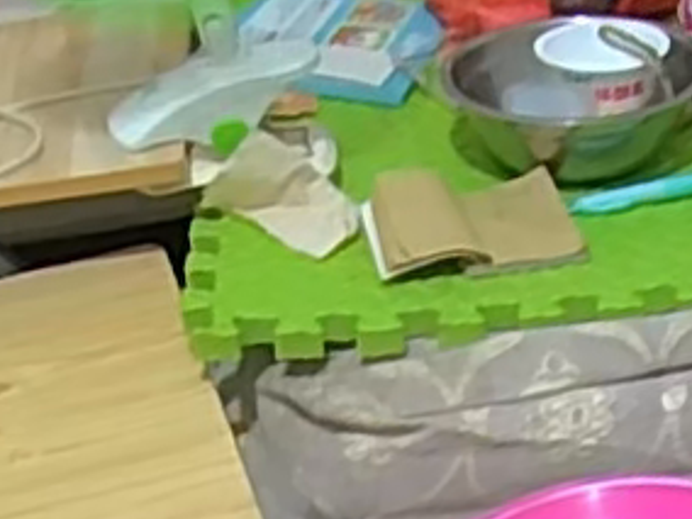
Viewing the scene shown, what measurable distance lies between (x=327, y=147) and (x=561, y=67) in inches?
6.96

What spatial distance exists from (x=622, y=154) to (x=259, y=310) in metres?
0.294

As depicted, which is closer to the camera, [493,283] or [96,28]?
[493,283]

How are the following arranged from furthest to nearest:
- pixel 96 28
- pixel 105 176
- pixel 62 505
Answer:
1. pixel 96 28
2. pixel 105 176
3. pixel 62 505

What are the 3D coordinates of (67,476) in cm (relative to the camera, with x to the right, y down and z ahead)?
(-15.1, 11.8, 75.7)

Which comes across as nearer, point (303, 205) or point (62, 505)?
point (62, 505)

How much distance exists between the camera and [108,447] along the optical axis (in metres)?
0.775

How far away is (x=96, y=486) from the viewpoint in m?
0.741

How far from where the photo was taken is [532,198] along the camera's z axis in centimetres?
91.6

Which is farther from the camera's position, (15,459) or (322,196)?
(322,196)

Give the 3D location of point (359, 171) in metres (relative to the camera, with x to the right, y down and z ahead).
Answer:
(0.011, -0.066, 1.041)

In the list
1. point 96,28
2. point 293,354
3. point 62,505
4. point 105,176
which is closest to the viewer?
point 62,505

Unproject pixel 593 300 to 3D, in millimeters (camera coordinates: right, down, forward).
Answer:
(147, 24, 808)

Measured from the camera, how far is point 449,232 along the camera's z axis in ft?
2.821

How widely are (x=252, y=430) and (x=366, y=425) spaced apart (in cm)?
10.3

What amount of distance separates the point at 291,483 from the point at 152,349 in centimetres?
12.5

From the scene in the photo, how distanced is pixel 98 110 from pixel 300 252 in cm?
19.3

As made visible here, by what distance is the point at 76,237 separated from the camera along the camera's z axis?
150.6 cm

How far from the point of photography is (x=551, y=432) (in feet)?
2.502

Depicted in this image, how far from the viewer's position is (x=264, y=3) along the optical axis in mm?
1265

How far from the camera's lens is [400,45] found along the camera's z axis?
118.2cm

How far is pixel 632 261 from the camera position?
2.793 feet

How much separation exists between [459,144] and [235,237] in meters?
0.212
